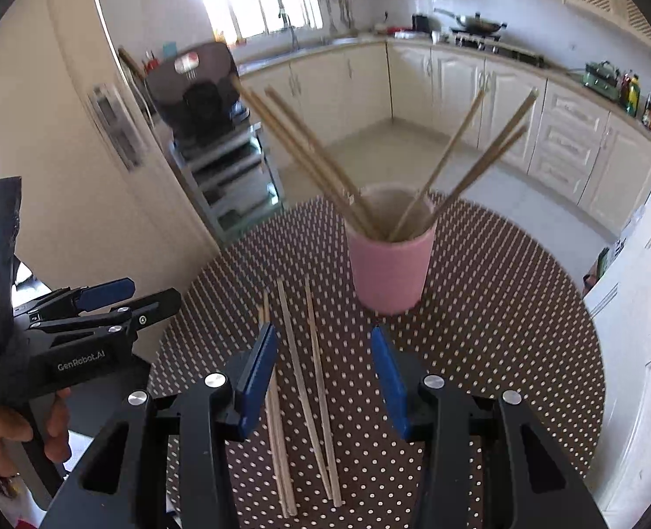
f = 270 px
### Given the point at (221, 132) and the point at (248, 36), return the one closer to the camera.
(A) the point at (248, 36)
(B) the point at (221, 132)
B

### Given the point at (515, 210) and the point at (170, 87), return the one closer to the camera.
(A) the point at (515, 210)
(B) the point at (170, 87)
B

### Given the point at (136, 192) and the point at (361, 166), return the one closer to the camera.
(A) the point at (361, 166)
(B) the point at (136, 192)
B

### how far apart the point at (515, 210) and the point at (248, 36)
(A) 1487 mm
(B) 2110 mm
B

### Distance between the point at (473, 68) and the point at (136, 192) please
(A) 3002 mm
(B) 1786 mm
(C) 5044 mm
B

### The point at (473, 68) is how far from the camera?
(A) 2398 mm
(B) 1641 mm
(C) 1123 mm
C

